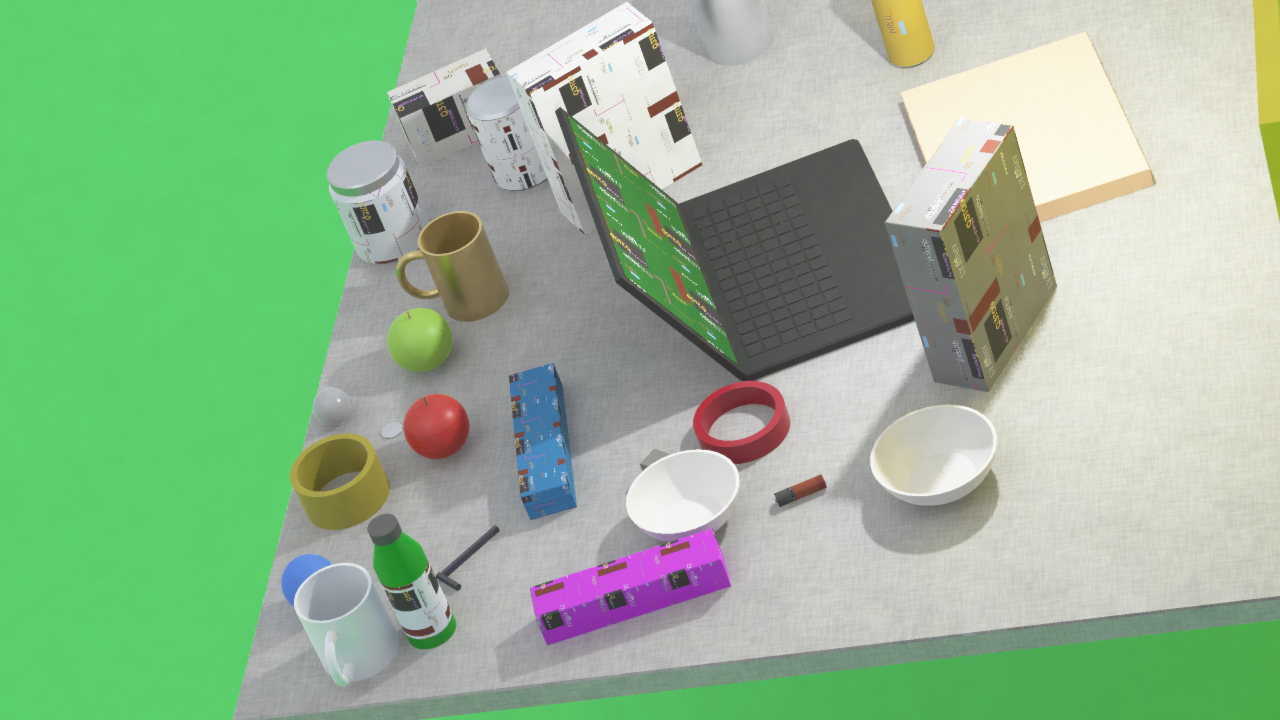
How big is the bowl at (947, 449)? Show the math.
Real size ≈ 11.9 cm
Opposite edges: (880, 483), (992, 427)
Apparent size = √((992 − 880)² + (483 − 427)²) = 125 px
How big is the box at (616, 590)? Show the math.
Real size ≈ 18.7 cm
Opposite edges: (535, 617), (723, 556)
Apparent size = √((723 − 535)² + (617 − 556)²) = 198 px
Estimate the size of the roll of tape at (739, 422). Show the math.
Real size ≈ 9.3 cm
Opposite edges: (697, 437), (786, 407)
Apparent size = √((786 − 697)² + (437 − 407)²) = 94 px
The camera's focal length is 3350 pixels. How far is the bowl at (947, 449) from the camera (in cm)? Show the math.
Depth = focal length × real size / apparent size = 3350 × 11.9 / 125 = 318.9 cm
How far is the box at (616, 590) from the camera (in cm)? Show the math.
Depth = focal length × real size / apparent size = 3350 × 18.7 / 198 = 316.4 cm
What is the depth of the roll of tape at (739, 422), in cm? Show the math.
Depth = focal length × real size / apparent size = 3350 × 9.3 / 94 = 331.4 cm
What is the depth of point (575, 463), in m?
3.364
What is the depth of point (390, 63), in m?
5.343
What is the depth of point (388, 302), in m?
3.649
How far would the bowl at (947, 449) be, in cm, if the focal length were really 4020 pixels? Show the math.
Depth = focal length × real size / apparent size = 4020 × 11.9 / 125 = 382.7 cm
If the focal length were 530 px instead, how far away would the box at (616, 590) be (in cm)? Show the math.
Depth = focal length × real size / apparent size = 530 × 18.7 / 198 = 50.1 cm
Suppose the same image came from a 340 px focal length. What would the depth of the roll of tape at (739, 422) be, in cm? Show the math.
Depth = focal length × real size / apparent size = 340 × 9.3 / 94 = 33.6 cm
